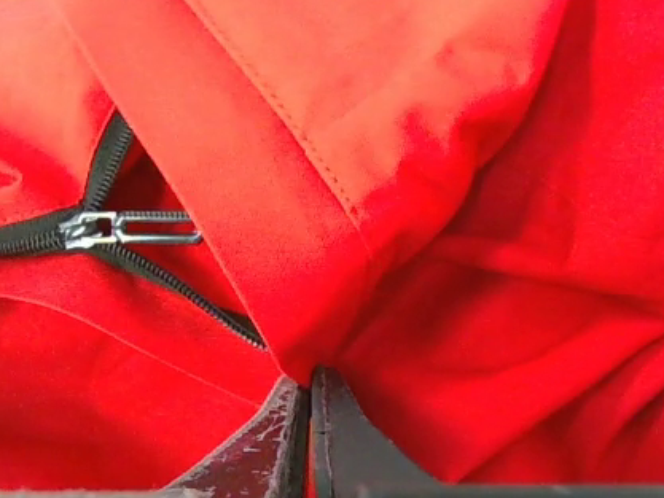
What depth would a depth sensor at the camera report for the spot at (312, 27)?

about 0.128 m

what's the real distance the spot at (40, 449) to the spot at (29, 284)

about 0.050 m

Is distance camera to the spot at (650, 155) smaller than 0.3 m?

yes

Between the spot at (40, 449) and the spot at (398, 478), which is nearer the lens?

the spot at (398, 478)

